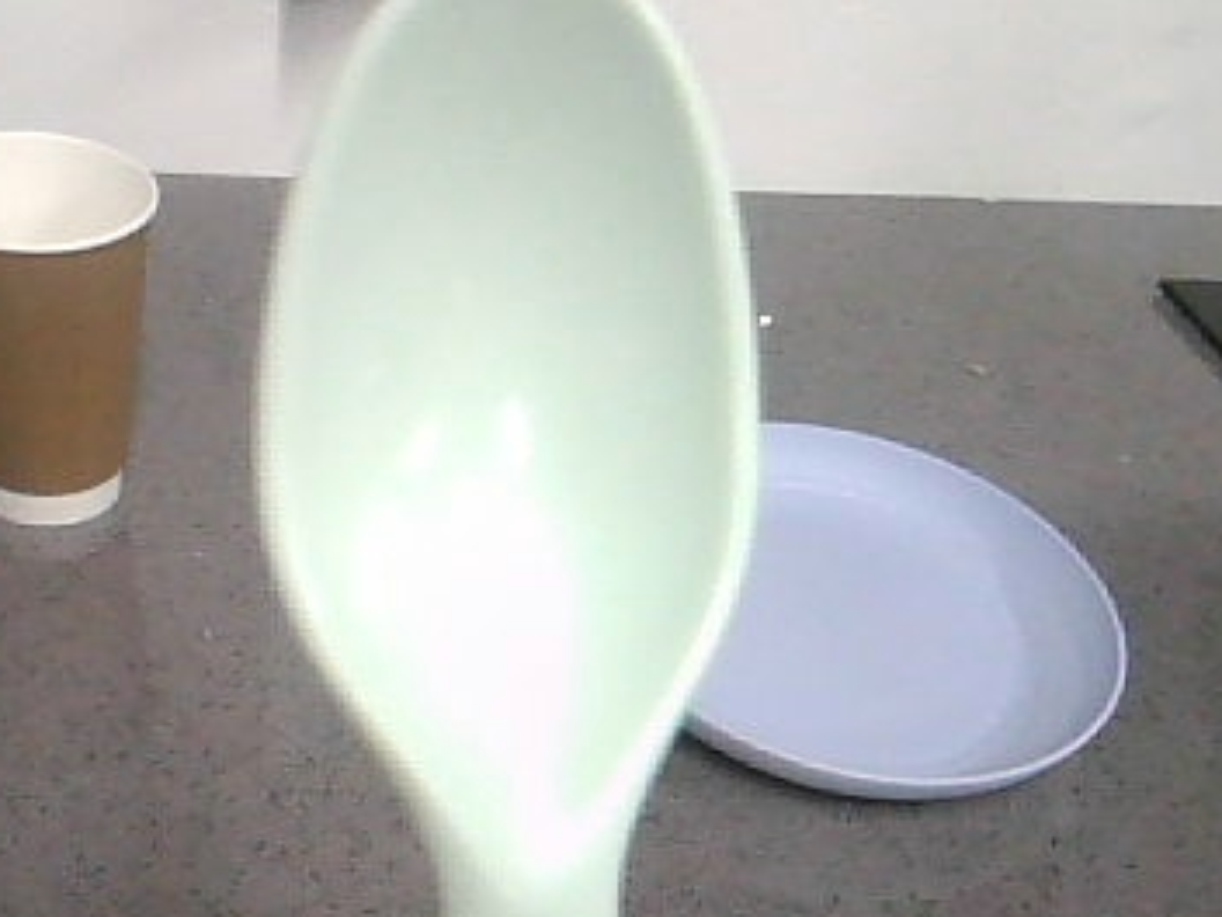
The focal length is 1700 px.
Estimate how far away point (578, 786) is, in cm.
12.0
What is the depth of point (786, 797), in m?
0.633
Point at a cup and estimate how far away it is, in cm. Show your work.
Pixel: (32, 220)
Edges: (31, 133), (31, 522)
Size in pixels = 522 − 133 = 389 px
True size ≈ 14.7 cm
Distance from the camera = focal length × true size ÷ size in pixels = 1700 × 14.7 ÷ 389 = 64.2 cm
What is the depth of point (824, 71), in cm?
96.0
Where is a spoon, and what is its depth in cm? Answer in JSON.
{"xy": [505, 342], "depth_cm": 13.9}
